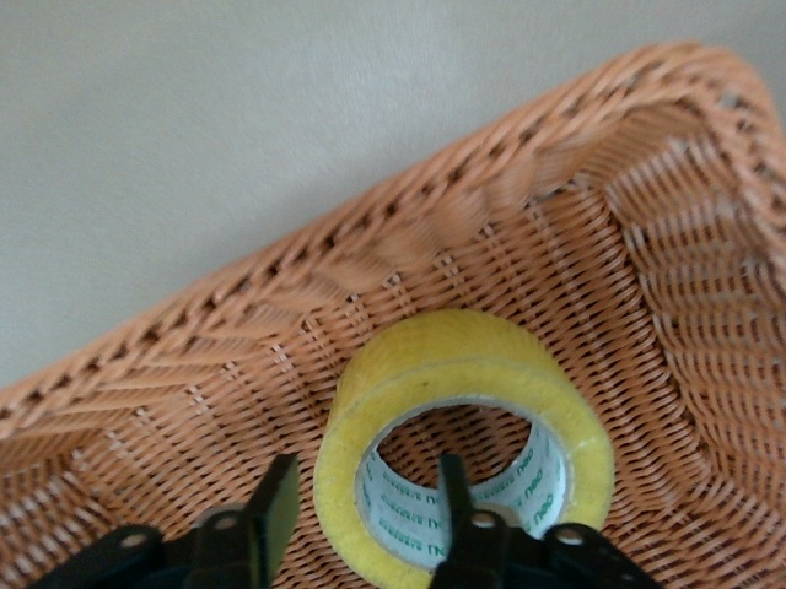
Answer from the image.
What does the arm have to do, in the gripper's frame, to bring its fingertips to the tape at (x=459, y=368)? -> right by 3.1 centimeters, up by 4.0 centimeters and back by 0.3 centimeters
